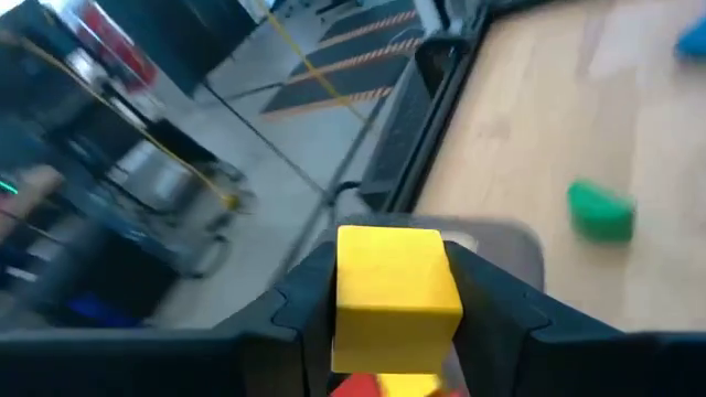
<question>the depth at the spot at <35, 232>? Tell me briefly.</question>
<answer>Roughly 1.96 m.</answer>
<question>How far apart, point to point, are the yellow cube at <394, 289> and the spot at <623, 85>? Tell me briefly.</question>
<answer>approx 0.33 m</answer>
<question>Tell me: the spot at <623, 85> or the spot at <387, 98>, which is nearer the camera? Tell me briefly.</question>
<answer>The spot at <623, 85> sits closer.</answer>
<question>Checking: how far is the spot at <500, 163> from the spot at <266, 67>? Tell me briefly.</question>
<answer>Best guess: 4.02 m.</answer>
